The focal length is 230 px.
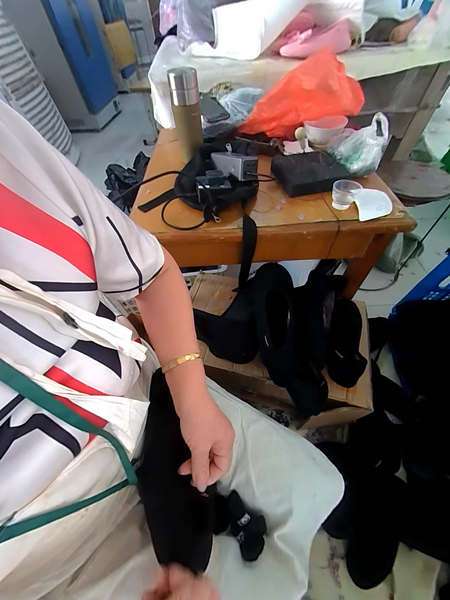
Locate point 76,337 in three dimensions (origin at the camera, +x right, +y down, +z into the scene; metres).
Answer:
(-0.120, 0.031, 0.184)

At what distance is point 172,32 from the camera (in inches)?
45.08

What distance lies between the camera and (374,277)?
3.712 feet

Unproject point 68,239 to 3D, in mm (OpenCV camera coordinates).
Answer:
(-121, -46, 176)

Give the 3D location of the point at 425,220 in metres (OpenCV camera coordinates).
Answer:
(1.163, -0.462, 1.315)

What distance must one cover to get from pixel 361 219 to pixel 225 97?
619 mm

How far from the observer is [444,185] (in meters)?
0.80

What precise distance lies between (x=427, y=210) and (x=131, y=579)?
183.0 cm

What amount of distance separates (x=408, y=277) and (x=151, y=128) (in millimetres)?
2227

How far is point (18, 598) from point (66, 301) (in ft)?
1.26

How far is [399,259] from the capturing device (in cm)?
112.3

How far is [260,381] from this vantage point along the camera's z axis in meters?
0.60

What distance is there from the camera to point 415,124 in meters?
0.91

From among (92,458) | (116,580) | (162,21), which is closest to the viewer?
(92,458)

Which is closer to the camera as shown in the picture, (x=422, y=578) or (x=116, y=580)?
(x=116, y=580)

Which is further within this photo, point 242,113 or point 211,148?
point 242,113

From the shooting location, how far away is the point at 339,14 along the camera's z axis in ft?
2.31

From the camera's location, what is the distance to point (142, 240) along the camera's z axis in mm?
296

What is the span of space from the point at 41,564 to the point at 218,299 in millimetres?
583

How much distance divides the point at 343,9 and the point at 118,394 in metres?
1.17

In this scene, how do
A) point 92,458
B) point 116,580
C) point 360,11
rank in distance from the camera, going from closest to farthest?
point 92,458
point 116,580
point 360,11

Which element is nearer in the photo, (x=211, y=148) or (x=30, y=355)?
(x=30, y=355)

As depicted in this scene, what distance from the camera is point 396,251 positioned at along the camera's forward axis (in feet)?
3.61
